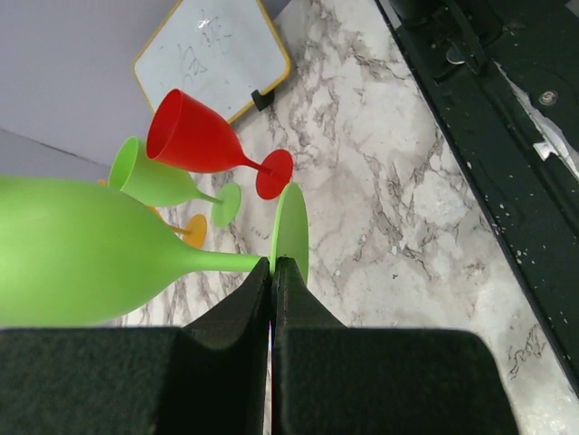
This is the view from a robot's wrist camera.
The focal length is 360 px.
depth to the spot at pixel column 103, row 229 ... 15.8 centimetres
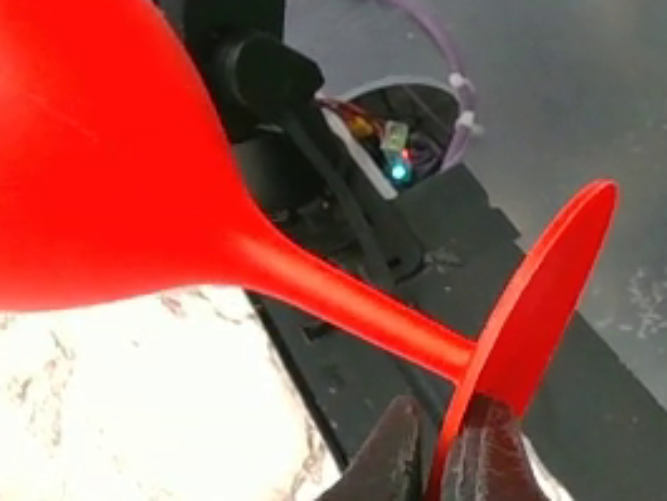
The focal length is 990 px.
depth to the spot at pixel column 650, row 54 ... 52.8 centimetres
